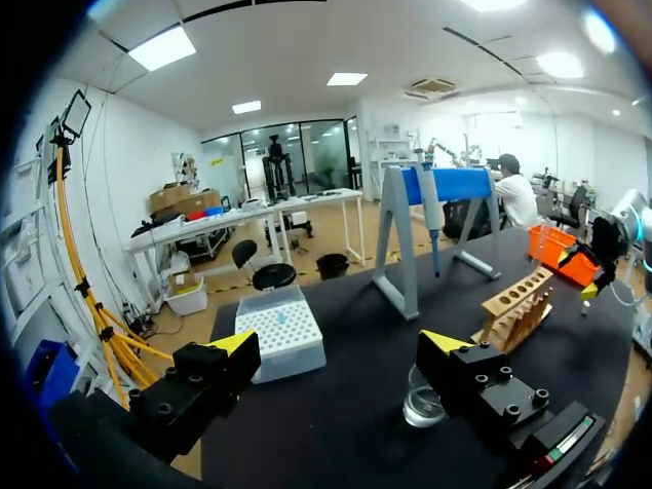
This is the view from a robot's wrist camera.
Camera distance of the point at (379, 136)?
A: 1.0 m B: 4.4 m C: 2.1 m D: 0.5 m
B: 4.4 m
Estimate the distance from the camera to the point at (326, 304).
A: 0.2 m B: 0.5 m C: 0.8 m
B: 0.5 m
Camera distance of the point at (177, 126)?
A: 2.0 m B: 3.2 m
B: 3.2 m
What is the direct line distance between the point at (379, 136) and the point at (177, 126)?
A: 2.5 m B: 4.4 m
B: 4.4 m
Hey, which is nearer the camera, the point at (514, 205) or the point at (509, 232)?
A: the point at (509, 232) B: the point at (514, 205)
A: the point at (509, 232)
